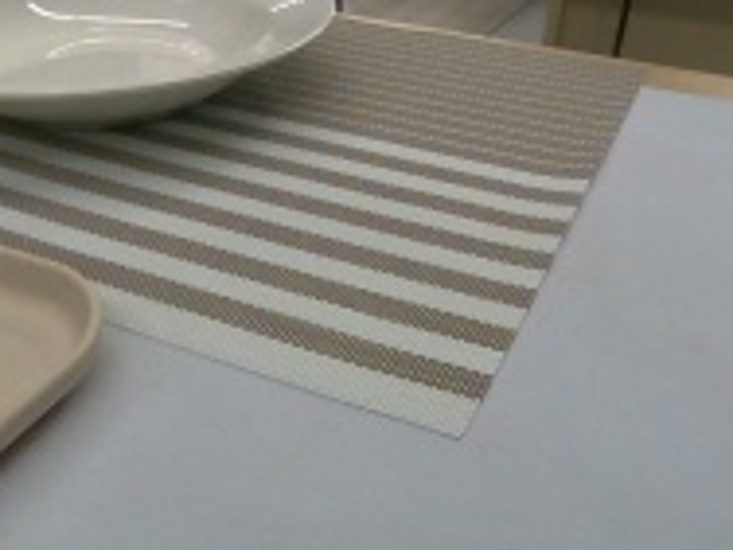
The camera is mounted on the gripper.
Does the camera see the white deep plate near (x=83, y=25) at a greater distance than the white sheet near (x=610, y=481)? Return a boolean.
true
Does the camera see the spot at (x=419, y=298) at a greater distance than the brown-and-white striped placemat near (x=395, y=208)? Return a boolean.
false
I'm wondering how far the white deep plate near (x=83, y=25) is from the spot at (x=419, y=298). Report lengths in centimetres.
roughly 27.0 cm
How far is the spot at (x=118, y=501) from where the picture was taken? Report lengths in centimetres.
roughly 18.4 cm
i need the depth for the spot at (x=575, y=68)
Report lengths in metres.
roughly 0.436 m
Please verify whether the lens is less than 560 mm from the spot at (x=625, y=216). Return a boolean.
true
